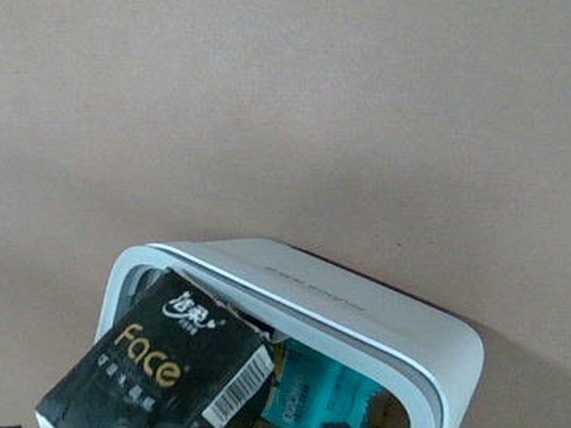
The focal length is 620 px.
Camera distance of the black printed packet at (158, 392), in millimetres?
Approximately 199 mm.

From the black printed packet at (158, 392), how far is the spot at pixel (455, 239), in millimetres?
It's about 181 mm.

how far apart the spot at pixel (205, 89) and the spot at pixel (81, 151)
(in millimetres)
roughly 111 mm

